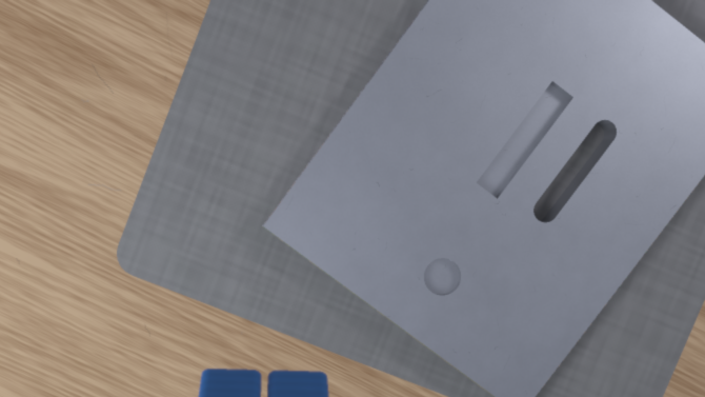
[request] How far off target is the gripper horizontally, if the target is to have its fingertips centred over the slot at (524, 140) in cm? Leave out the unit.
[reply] 13.5
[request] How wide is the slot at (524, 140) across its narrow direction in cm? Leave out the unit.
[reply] 1.3
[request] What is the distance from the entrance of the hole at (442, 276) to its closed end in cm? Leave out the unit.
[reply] 0.4
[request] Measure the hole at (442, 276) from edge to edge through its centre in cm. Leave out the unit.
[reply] 1.8
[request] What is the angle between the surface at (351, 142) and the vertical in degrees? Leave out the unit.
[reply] 90
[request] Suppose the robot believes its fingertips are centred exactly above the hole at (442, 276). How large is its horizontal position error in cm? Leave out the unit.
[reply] 8.0
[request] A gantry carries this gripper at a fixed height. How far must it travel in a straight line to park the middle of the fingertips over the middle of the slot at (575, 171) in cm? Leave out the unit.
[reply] 15.1
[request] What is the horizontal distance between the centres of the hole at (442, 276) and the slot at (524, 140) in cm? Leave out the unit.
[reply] 7.5
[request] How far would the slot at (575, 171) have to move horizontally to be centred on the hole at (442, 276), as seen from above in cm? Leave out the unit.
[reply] 8.0
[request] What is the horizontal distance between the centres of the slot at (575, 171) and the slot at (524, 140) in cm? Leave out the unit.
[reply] 2.8
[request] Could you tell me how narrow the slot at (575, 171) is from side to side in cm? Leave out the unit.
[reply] 1.2
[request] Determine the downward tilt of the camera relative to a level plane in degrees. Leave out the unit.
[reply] 84
